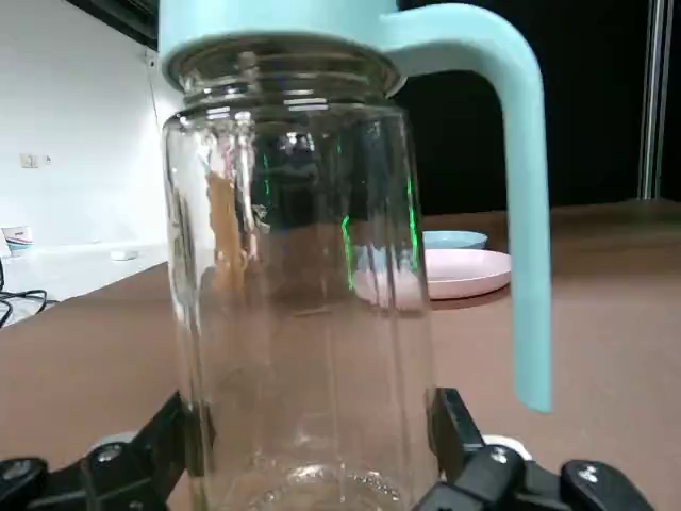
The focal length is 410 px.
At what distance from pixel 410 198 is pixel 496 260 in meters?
0.408

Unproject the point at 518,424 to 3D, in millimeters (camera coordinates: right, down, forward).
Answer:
(89, 83, 208)

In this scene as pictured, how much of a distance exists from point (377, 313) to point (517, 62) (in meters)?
0.071

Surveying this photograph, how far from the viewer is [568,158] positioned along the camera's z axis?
114.3 centimetres

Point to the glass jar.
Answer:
[303, 320]

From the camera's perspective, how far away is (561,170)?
1.153 metres

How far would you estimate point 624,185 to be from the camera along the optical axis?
44.93 inches

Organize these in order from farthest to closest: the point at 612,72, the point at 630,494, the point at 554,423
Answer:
the point at 612,72
the point at 554,423
the point at 630,494

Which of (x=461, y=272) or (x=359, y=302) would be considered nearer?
(x=359, y=302)

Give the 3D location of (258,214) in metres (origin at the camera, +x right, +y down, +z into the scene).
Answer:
(-0.021, -0.012, 0.103)

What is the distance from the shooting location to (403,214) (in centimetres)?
11.4

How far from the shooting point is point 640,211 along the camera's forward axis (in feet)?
3.020

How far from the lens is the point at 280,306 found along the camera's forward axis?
0.106m

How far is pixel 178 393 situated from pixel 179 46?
0.102 metres

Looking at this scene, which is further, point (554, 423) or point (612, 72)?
point (612, 72)

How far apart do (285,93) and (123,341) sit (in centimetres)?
36.2

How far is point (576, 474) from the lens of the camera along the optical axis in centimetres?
9.0

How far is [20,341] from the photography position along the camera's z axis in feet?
1.350
